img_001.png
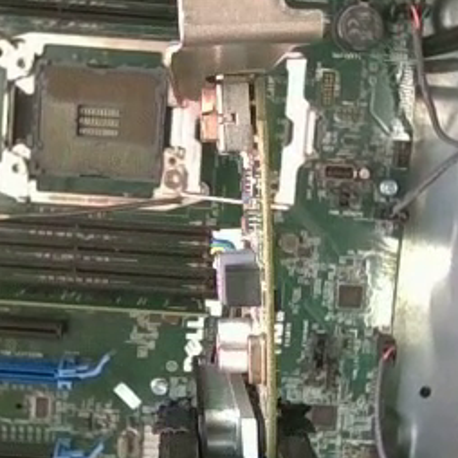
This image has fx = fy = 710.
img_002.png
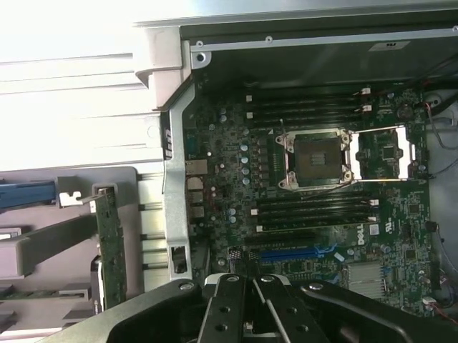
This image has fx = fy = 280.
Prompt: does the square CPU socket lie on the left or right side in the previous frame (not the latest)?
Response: left

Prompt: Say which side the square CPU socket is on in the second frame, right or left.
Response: right

